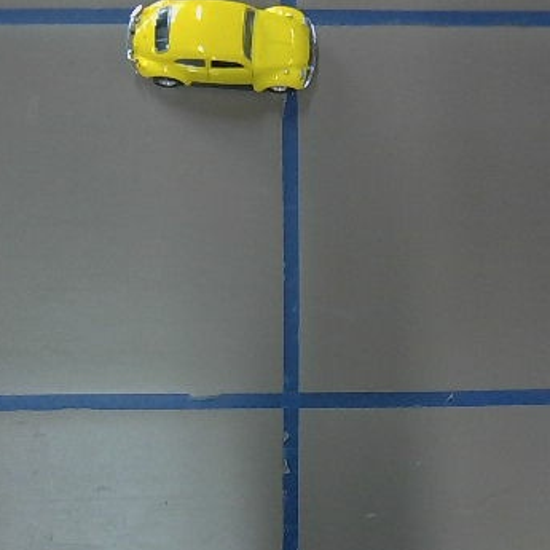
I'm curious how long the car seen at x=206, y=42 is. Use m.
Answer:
0.114 m.
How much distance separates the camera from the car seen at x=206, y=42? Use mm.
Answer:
421 mm.
